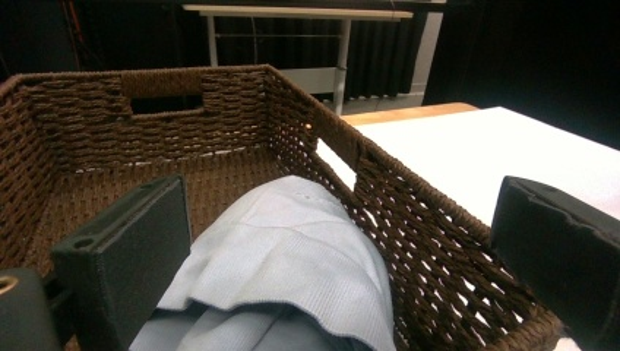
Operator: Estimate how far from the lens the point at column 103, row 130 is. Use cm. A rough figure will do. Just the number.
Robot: 36
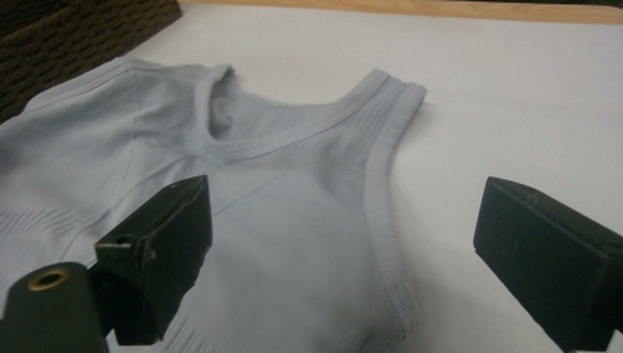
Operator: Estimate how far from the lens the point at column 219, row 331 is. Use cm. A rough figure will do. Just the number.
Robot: 17
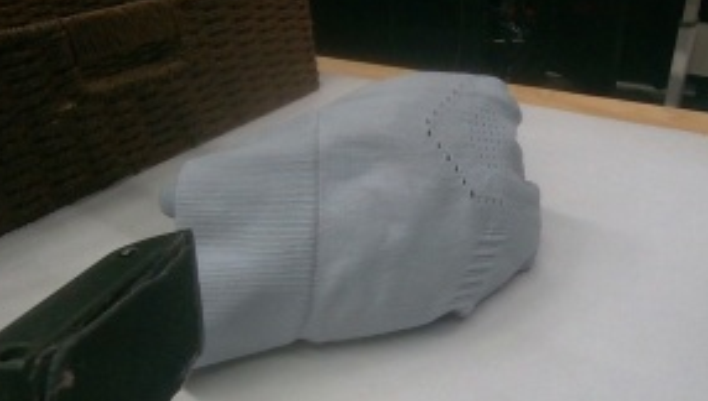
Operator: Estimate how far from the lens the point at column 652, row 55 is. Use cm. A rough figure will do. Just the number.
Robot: 168
